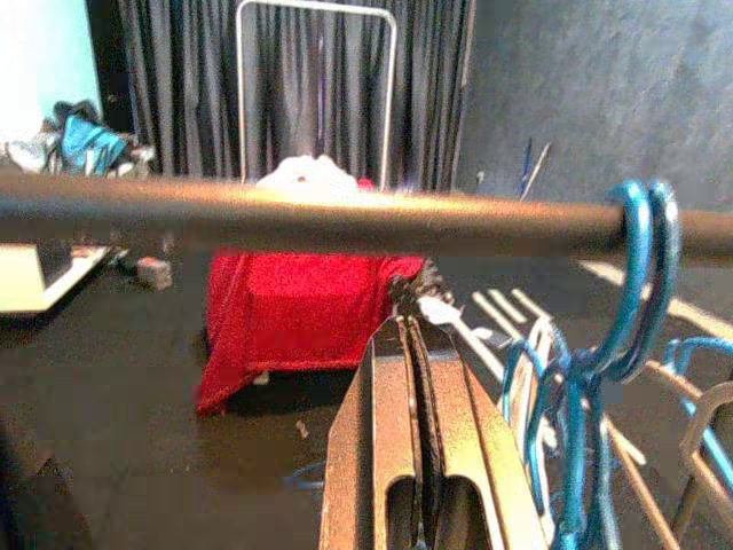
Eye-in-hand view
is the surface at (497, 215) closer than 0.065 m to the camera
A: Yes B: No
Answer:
B: No
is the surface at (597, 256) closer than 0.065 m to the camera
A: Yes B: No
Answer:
B: No
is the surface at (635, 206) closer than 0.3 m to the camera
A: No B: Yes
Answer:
B: Yes
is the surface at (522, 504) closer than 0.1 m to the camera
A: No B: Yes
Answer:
B: Yes
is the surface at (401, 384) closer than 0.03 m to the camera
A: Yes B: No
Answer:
B: No
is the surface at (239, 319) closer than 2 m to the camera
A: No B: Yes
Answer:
B: Yes
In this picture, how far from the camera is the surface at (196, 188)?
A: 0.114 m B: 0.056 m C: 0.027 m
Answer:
A: 0.114 m
